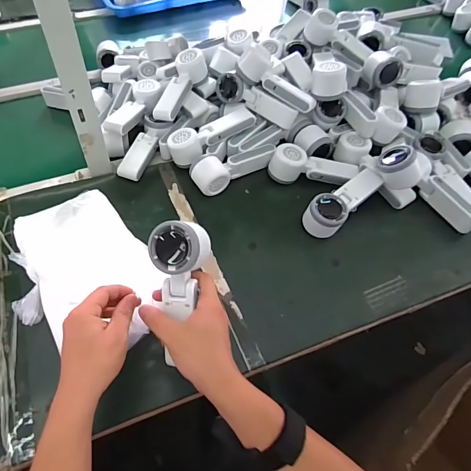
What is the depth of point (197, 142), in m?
0.643
